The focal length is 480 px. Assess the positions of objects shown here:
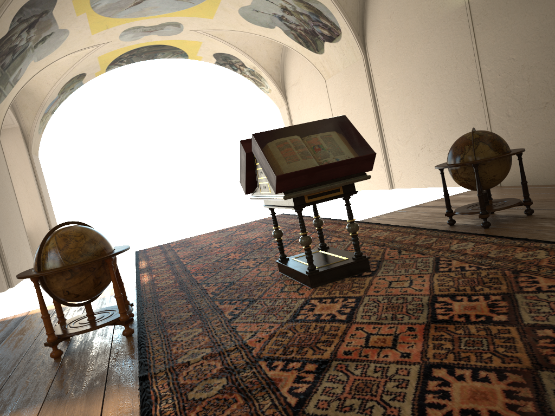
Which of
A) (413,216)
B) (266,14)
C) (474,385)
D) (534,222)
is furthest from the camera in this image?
(266,14)

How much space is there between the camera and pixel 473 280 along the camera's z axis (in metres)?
4.70

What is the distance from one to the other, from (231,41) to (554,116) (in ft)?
45.9

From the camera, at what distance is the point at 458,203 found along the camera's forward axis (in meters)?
9.63

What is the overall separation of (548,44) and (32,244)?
60.5ft

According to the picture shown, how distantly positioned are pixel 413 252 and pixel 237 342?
2967 mm

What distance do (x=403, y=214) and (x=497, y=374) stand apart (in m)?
7.04

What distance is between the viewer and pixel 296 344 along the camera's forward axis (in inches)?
161

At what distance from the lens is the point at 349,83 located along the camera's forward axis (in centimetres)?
1606

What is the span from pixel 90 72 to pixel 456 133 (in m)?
15.5

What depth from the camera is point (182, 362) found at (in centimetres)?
424

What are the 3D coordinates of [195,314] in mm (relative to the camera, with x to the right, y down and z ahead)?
(-978, 1161, 5724)

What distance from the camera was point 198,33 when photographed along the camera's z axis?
18.9 m

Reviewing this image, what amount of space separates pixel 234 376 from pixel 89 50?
56.2 ft

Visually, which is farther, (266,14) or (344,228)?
(266,14)

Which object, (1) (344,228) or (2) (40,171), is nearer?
(1) (344,228)

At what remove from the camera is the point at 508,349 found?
125 inches

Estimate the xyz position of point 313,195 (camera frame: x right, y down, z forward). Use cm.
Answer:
(42, -26, 566)

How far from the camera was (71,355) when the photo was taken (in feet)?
17.5

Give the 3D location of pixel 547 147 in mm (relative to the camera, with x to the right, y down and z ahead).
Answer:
(5188, -1355, 9227)

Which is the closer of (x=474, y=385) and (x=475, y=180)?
(x=474, y=385)

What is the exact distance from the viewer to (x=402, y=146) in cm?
1413

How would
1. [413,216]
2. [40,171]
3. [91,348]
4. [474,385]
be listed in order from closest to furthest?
[474,385]
[91,348]
[413,216]
[40,171]
